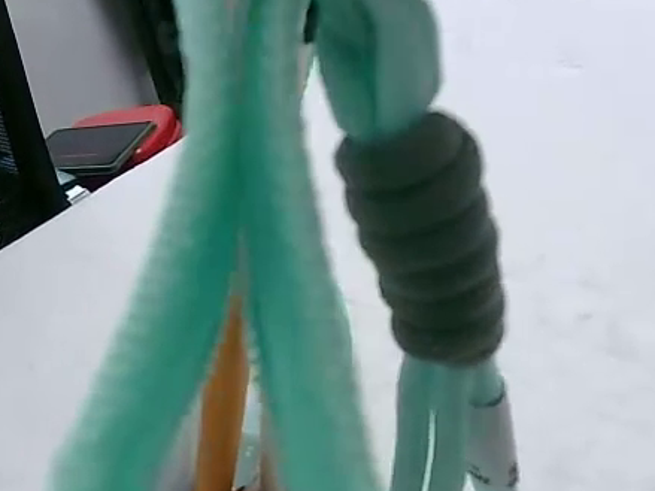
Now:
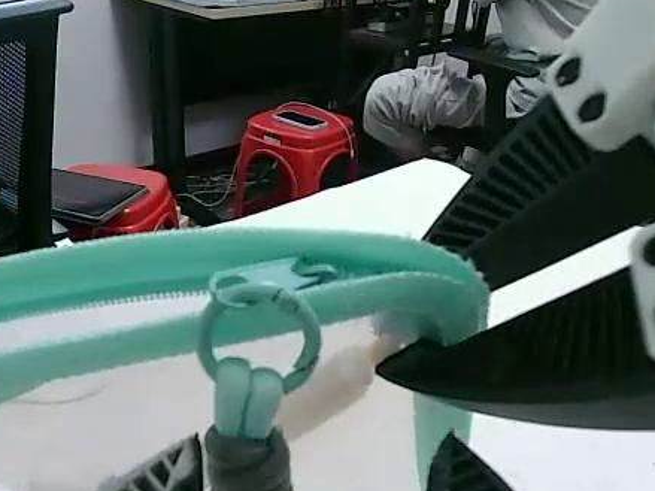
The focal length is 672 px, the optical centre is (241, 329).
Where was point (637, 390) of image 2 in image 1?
on the gripper
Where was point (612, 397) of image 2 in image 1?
on the gripper
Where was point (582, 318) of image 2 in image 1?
on the gripper
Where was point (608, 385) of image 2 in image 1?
on the gripper
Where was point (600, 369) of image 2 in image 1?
on the gripper
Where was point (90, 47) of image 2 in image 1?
out of view
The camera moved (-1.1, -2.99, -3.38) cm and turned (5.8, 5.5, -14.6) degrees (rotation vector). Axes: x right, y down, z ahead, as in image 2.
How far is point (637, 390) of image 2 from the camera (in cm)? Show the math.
In image 1: it moves with the camera, so can't triangulate
Depth ≈ 10.1 cm
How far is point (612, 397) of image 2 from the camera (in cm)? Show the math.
In image 1: it moves with the camera, so can't triangulate
Depth ≈ 10.4 cm
